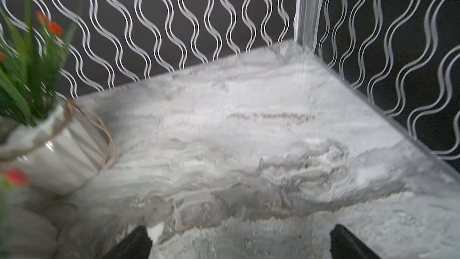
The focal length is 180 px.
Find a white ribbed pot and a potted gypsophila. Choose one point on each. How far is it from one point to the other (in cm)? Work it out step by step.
White ribbed pot: pixel (60, 151), depth ≈ 20.0 cm
Potted gypsophila: pixel (43, 137), depth ≈ 18.8 cm
Offset across the image ≈ 1.5 cm
Depth offset = 20.0 − 18.8 = 1.2 cm
Total distance = √(offset across the image² + depth offset²) = √(1.5² + 1.2²) = 1.9 cm
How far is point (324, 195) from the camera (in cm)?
18.1
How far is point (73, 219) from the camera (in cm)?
19.7
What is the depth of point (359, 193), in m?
0.178
